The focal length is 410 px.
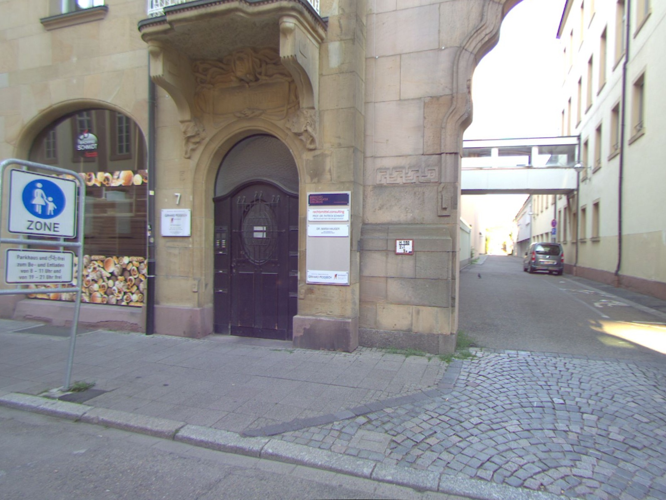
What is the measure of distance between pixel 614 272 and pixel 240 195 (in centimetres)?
1349

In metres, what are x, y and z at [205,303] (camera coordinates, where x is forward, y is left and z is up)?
(6.57, 1.99, -0.80)

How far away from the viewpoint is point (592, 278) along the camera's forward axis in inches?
658

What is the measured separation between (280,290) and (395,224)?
6.31 ft

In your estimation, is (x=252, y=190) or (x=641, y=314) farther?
(x=641, y=314)

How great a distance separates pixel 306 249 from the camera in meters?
5.62

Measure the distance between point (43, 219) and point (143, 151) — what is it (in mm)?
2514

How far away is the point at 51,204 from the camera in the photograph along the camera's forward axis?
4376mm

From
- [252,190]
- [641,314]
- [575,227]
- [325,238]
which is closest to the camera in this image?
[325,238]

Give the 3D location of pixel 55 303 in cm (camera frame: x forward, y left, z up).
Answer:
(757, 487, -90)

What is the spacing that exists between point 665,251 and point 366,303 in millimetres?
8893

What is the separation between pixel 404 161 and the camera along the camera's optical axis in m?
5.51

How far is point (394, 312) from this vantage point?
5463mm

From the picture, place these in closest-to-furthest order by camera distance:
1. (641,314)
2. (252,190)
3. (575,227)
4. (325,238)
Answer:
(325,238) → (252,190) → (641,314) → (575,227)

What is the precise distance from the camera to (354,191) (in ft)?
18.7

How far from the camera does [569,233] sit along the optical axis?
22563 mm

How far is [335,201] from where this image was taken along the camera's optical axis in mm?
5439

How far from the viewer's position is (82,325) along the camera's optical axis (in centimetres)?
713

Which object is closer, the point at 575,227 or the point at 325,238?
the point at 325,238

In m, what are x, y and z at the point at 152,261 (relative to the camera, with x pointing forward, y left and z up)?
(6.62, 2.80, -0.18)

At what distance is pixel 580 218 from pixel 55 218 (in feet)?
72.4

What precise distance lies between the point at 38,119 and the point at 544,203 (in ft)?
114

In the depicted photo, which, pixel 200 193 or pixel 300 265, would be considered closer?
pixel 300 265
